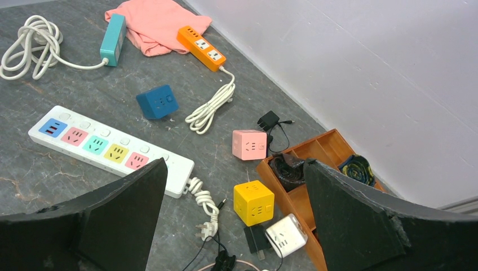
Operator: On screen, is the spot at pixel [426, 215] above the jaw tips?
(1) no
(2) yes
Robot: (1) no
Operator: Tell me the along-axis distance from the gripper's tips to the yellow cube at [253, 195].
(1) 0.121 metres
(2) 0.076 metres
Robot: (1) 0.121 metres
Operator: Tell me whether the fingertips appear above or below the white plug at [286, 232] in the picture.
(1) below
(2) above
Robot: (2) above
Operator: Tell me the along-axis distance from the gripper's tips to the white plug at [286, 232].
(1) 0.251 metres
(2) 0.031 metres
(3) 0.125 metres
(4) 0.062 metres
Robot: (4) 0.062 metres
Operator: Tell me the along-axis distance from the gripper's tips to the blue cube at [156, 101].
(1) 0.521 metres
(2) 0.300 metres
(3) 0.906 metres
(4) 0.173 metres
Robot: (2) 0.300 metres
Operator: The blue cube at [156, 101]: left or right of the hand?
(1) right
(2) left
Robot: (2) left
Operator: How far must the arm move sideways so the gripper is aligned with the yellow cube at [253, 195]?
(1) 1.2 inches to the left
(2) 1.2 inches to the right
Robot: (2) 1.2 inches to the right
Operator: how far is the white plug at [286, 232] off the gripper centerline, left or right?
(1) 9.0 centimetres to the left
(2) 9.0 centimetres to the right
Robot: (2) 9.0 centimetres to the right
